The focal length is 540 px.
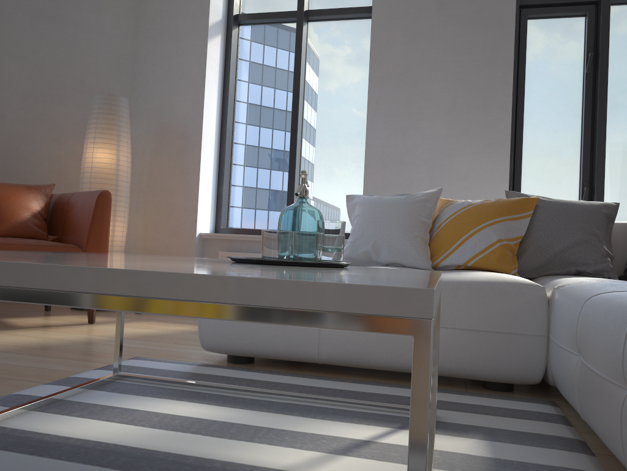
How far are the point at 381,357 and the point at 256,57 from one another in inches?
134

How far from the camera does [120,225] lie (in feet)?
12.9

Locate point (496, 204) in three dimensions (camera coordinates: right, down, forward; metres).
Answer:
(0.89, -0.15, 2.64)

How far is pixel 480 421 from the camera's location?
62.6 inches

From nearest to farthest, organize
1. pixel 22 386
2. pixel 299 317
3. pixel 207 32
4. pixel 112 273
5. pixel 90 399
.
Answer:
pixel 299 317 < pixel 112 273 < pixel 90 399 < pixel 22 386 < pixel 207 32

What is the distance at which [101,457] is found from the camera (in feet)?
3.86

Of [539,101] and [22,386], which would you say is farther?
[539,101]

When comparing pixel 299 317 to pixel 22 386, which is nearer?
pixel 299 317

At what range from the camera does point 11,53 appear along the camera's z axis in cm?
400

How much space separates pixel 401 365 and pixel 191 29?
134 inches

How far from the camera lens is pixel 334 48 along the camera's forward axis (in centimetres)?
454

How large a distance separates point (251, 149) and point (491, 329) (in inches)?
124

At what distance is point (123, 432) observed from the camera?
1345 millimetres

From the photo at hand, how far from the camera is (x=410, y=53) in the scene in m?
3.92

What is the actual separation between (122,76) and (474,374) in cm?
370

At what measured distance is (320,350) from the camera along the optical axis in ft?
6.91

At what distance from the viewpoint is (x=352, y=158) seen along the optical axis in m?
4.46

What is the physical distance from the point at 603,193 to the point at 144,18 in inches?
150

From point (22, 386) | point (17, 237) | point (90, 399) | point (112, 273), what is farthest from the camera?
point (17, 237)

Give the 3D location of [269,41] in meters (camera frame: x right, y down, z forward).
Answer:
(-0.38, -1.67, 4.68)

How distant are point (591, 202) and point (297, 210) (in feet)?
6.04

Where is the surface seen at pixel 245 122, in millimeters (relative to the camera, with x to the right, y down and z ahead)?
(-590, -977, 4695)

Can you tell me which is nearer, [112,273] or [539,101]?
[112,273]
